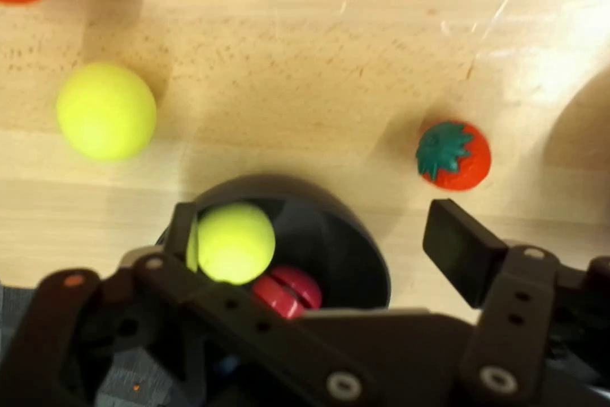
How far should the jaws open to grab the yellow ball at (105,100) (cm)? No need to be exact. 6 cm, roughly.
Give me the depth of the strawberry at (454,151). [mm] Estimated at 245 mm.
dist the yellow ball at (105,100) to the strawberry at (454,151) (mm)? Approximately 204 mm.
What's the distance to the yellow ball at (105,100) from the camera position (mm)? Maybe 233 mm.
